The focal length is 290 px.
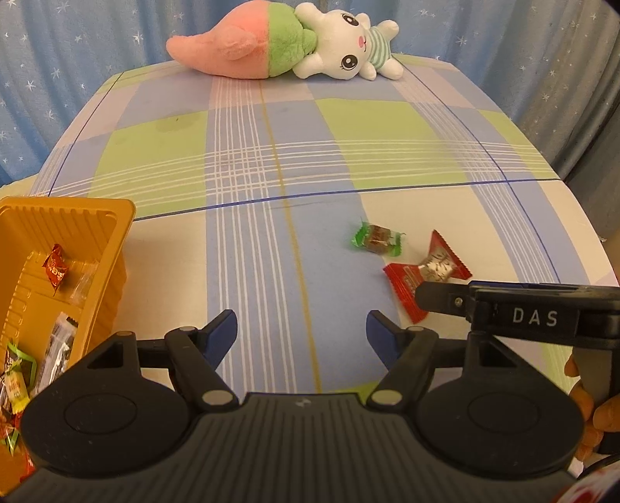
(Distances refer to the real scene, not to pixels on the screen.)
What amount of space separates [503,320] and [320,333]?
5.15 inches

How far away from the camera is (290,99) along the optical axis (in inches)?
14.38

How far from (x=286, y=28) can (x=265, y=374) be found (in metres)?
0.411

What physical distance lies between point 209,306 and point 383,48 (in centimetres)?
46.6

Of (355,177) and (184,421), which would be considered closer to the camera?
(184,421)

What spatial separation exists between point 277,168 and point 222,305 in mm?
151

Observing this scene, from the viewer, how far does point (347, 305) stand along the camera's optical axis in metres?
0.218

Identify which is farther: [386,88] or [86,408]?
[386,88]

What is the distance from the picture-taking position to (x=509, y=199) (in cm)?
29.0

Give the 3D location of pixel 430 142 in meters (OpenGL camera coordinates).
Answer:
(0.166, 0.133, -0.331)

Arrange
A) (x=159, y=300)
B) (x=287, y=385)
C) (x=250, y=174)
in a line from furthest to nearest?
1. (x=250, y=174)
2. (x=159, y=300)
3. (x=287, y=385)

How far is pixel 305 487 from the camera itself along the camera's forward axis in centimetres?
3.6

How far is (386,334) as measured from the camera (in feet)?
0.352

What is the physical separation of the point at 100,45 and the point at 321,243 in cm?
68.3

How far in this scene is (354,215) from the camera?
263mm

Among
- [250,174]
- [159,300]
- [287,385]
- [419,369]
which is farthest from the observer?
[250,174]

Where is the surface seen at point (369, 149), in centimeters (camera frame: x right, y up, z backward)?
(7.7, 11.0, -31.4)

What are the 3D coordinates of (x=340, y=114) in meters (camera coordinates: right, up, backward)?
(0.050, 0.172, -0.350)

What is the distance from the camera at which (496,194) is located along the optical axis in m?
0.292

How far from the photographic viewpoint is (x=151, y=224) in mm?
248

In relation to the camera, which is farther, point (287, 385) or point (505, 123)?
point (505, 123)

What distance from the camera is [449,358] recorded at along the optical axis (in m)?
0.078

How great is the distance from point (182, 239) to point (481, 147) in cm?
39.8
